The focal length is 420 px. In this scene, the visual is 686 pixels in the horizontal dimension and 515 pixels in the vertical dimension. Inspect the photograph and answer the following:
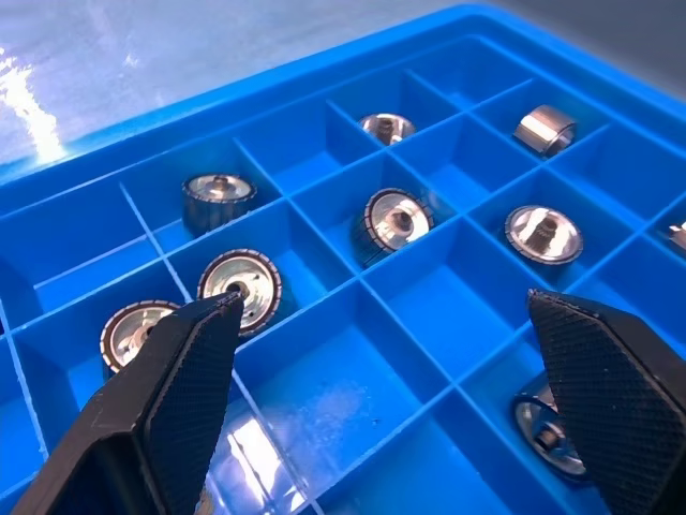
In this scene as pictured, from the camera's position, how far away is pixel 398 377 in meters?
0.169

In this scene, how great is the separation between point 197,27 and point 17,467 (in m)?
0.339

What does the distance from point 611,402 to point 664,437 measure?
0.010m

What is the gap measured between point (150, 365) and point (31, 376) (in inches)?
3.95

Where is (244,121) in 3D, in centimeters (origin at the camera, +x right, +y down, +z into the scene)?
(-4.2, -6.3, 19.3)

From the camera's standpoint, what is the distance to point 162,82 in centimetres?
31.0

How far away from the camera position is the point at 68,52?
0.333 metres

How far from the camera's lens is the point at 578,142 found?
0.209 metres

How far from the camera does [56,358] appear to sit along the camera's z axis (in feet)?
0.511

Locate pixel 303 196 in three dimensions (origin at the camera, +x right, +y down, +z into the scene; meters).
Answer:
(-0.015, -0.028, 0.188)

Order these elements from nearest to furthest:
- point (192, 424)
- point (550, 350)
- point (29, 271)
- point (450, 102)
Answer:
point (192, 424)
point (550, 350)
point (29, 271)
point (450, 102)

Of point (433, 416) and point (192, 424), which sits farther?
point (433, 416)

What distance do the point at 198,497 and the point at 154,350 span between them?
2.7 centimetres

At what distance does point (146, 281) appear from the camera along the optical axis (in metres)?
0.161

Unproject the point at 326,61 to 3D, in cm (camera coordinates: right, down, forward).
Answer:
(-0.6, -9.6, 20.5)

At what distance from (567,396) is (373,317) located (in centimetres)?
8.8

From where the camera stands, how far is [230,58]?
327 millimetres

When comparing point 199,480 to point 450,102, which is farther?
point 450,102

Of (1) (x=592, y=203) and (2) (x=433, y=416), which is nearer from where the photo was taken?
(2) (x=433, y=416)

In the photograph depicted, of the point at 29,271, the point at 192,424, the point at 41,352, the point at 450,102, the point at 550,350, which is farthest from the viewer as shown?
the point at 450,102

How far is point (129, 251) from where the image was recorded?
0.640 feet

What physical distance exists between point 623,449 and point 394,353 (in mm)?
100

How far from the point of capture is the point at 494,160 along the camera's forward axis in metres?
0.217
